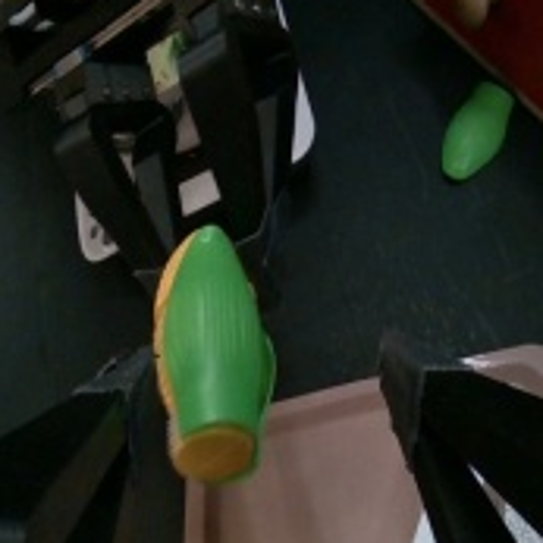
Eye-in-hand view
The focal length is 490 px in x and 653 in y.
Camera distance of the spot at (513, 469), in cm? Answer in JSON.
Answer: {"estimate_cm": 8.9}
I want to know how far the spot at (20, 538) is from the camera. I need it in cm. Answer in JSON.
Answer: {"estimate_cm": 6.8}
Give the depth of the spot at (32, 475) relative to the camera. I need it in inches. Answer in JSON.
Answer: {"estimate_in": 3.2}
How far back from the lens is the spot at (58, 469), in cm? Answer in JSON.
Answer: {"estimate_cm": 8.3}
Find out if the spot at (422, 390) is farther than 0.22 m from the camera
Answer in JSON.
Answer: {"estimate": false}
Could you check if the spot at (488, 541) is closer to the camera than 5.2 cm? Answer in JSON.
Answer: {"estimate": false}
